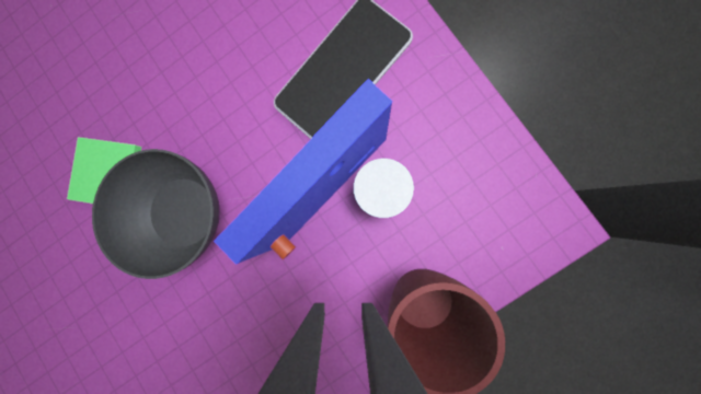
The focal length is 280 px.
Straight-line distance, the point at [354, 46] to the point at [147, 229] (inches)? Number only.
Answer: 12.3
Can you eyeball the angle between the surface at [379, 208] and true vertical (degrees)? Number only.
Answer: 90
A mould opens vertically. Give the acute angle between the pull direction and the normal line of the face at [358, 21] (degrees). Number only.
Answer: 0
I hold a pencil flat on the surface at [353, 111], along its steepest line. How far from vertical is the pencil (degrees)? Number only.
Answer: 90
